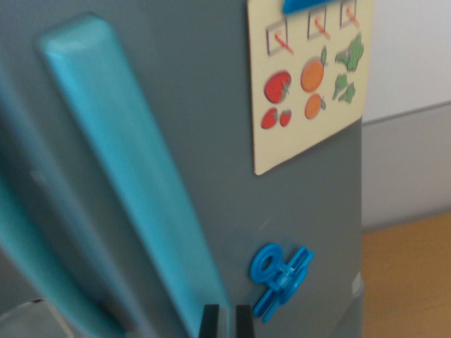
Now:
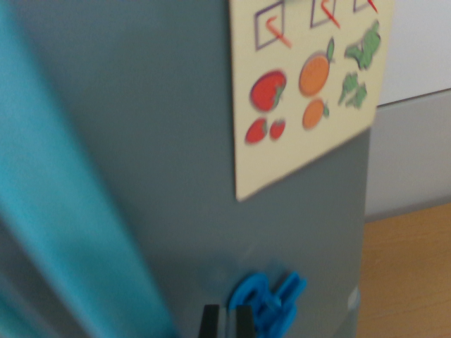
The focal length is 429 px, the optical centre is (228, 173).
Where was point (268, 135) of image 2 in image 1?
[278, 122]
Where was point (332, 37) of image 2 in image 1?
[324, 46]
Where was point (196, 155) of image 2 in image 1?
[225, 135]
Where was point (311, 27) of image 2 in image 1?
[308, 39]
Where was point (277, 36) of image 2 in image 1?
[282, 45]
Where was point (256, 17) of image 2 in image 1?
[267, 31]
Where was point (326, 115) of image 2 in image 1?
[323, 108]
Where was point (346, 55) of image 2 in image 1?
[336, 60]
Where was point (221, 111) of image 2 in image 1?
[243, 101]
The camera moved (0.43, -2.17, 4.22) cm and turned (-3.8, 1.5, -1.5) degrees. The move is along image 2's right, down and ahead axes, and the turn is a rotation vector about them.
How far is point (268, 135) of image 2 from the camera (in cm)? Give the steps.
Same point in image 1: (278, 122)
Lens distortion: small
Corrected for the turn = (278, 122) rotated by (3.8, -1.5, 1.5) degrees = (269, 94)
Shift in y = 94 − 135 = -41 px
Pixels from centre = 94 − 173 = -79 px
Depth = (focal length × move down − pixels from centre × move ahead) ÷ shift = (429 × (-2.17) − (-79) × 4.22) ÷ (-41) = (-930.93 − (-333.38)) ÷ (-41) = -597.55 ÷ (-41) = 14.6 cm
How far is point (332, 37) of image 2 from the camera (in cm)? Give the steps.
Same point in image 1: (324, 46)
Lens distortion: small
Corrected for the turn = (324, 46) rotated by (3.8, -1.5, 1.5) degrees = (318, 18)
Shift in y = 18 − 37 = -19 px
Pixels from centre = 18 − 173 = -155 px
Depth = (focal length × move down − pixels from centre × move ahead) ÷ shift = (429 × (-2.17) − (-155) × 4.22) ÷ (-19) = (-930.93 − (-654.1)) ÷ (-19) = -276.83 ÷ (-19) = 14.6 cm
